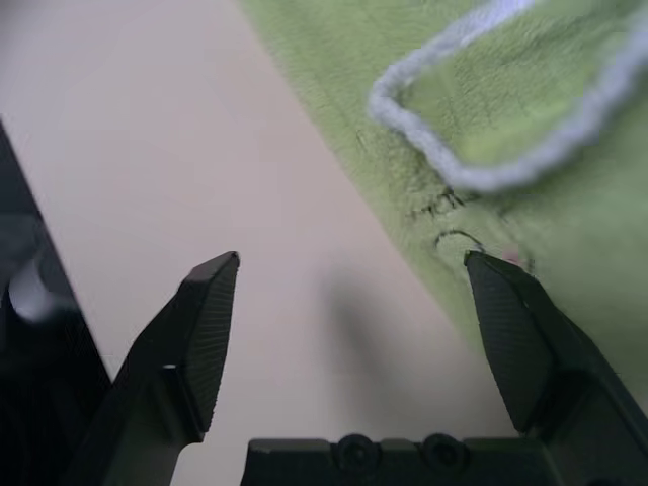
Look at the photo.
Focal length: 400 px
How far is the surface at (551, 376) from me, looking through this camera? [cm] ~7.6 cm
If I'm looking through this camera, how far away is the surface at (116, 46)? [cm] ~23.9 cm
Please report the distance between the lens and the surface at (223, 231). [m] ~0.214 m
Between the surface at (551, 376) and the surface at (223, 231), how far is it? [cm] ~17.1 cm
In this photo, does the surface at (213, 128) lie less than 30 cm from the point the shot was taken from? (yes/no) Yes
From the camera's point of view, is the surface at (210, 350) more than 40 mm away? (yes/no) Yes
